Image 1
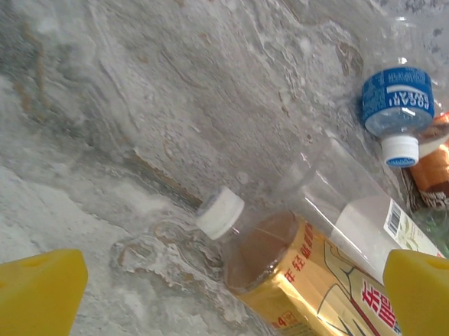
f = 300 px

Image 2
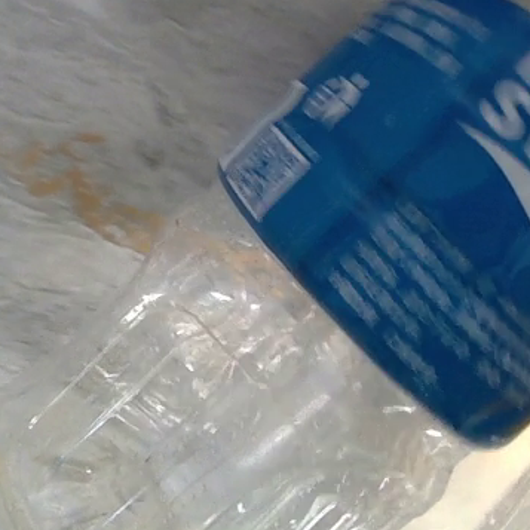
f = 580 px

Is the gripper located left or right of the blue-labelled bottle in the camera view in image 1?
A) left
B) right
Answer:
A) left
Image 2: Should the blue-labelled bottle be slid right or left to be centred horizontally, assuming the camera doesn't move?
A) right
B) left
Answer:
B) left
